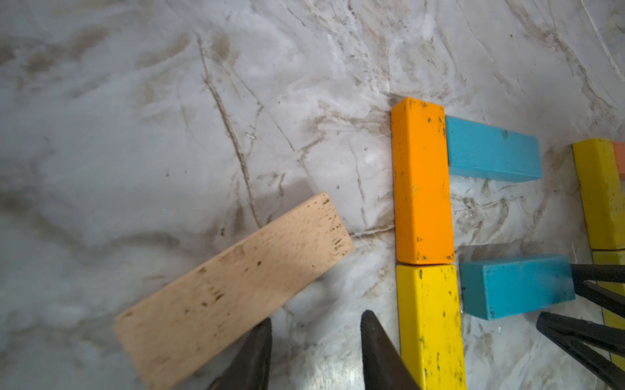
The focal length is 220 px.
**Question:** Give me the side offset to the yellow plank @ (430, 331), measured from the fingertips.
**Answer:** Probably 0.061 m to the right.

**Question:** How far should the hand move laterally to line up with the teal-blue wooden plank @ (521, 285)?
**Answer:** From here, 0.131 m to the right.

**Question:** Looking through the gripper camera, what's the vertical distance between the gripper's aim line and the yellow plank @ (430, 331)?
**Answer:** Estimate: 0.015 m down.

